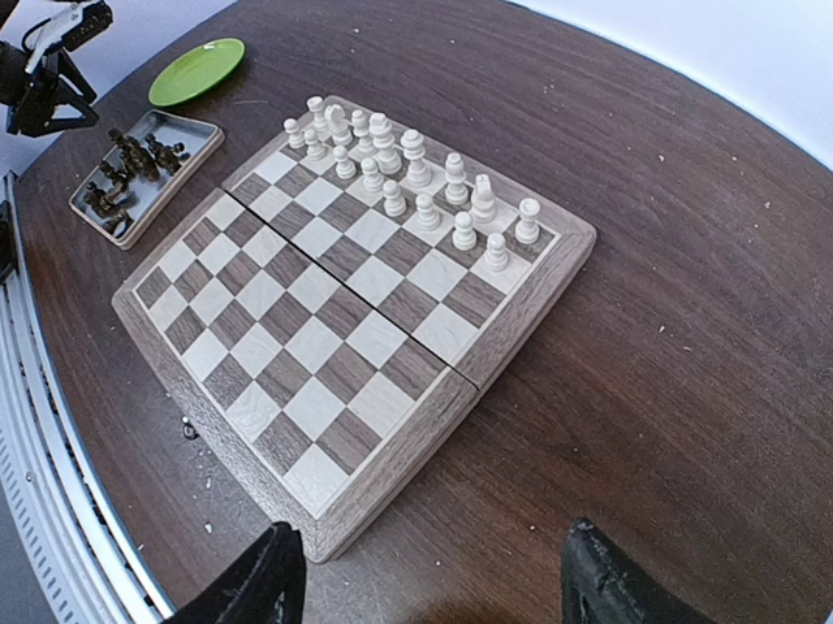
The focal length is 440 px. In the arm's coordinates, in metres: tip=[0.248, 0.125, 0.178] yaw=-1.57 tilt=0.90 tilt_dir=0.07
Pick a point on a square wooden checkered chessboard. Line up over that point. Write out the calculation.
Square wooden checkered chessboard: at (327, 377)
Going straight down, the gripper lands at: (456, 532)
Offset right in the image: about -0.076 m
Offset up in the image: about 0.094 m
Image right, in the arm's axes = (cos(yaw), sin(yaw)) = (cos(-1.57), sin(-1.57)) = (0.001, -1.000)
Image up, in the arm's axes = (-sin(yaw), cos(yaw)) = (1.000, 0.001)
Move = offset right * image right + offset up * image up = -0.076 * (0.001, -1.000) + 0.094 * (1.000, 0.001) = (0.094, 0.076) m
New position = tip + move = (0.248, 0.125) + (0.094, 0.076) = (0.342, 0.201) m
Length of the move = sqrt(0.094^2 + 0.076^2) = 0.121 m
Lined up before moving (within 0.02 m)? 0.121 >= 0.02, so no
